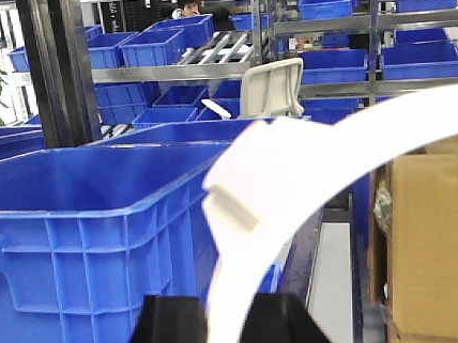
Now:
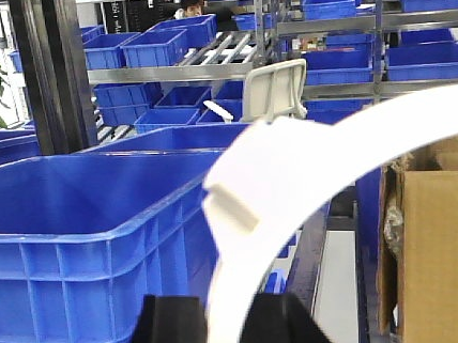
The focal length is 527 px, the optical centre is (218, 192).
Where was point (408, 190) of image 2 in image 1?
[395, 172]
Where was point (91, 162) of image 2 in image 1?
[97, 154]
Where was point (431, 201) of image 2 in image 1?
[417, 182]
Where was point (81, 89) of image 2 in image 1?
[86, 87]
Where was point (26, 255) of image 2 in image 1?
[50, 230]
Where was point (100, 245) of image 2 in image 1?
[118, 219]
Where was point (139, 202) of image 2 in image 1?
[144, 192]
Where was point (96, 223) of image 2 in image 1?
hidden
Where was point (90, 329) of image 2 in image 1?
[108, 297]
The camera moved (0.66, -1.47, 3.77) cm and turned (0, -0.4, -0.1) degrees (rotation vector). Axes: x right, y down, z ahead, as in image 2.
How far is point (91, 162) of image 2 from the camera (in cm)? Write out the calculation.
Same point in image 1: (97, 154)
Lens distortion: small
Corrected for the turn = (97, 154) rotated by (0, 0.4, 0.1) degrees = (101, 154)
Parallax in x = 101 - 91 = 10 px
Pixels from centre = 101 - 218 = -117 px
Depth = (focal length * move right - pixels from centre * move ahead) / parallax = (527 * 0.66 - (-117) * 3.77) / 10 = (347.82 - (-441.09)) / 10 = 788.91 / 10 = 78.9 cm
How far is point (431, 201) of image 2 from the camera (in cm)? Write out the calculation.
Same point in image 1: (417, 182)
Lens distortion: small
Corrected for the turn = (417, 182) rotated by (0, 0.4, 0.1) degrees = (421, 182)
Parallax in y = 182 - 201 = -19 px
Pixels from centre = 182 - 192 = -10 px
Depth = (focal length * move down - pixels from centre * move ahead) / parallax = (527 * (-1.47) - (-10) * 3.77) / (-19) = (-774.69 - (-37.7)) / (-19) = -736.99 / (-19) = 38.8 cm
